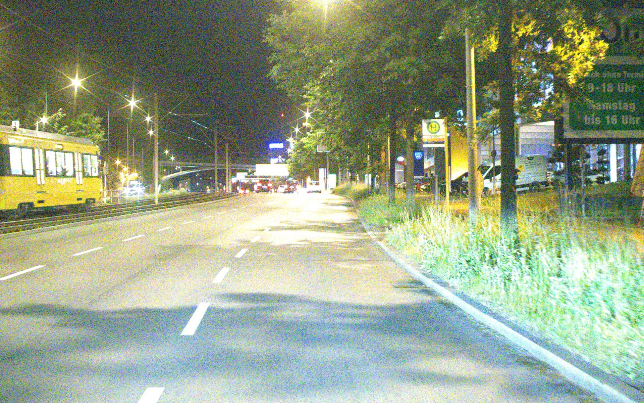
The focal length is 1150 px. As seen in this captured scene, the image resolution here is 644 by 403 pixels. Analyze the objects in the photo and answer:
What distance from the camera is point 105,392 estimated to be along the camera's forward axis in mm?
8466

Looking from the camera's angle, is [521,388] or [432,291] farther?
[432,291]

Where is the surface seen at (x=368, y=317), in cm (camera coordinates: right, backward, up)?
(56, -1326, -138)

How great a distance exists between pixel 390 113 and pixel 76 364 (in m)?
40.6

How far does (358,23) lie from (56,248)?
602 inches

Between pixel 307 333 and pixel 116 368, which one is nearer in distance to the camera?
pixel 116 368

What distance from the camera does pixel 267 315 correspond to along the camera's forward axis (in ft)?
44.5

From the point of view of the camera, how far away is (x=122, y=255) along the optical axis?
78.0ft

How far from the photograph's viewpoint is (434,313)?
45.2ft

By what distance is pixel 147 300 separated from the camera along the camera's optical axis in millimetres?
15038

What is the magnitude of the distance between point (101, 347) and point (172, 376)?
68.1 inches

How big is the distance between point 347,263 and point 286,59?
711 inches

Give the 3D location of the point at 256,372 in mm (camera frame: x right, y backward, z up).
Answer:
(-526, -9460, -1429)

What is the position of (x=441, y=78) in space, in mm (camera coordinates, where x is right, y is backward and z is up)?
(4261, -40264, 4133)

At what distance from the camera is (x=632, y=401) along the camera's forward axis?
25.3 ft

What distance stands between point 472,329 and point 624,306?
2426 mm

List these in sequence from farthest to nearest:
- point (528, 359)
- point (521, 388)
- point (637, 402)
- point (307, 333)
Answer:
1. point (307, 333)
2. point (528, 359)
3. point (521, 388)
4. point (637, 402)

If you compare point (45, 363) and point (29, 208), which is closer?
point (45, 363)

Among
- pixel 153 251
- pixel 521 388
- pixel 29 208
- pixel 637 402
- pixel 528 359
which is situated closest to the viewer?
pixel 637 402

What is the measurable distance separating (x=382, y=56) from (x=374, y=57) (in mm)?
5093

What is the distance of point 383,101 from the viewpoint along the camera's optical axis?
158 ft

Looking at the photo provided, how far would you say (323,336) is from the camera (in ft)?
38.1

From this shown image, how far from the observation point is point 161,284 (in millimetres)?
17117
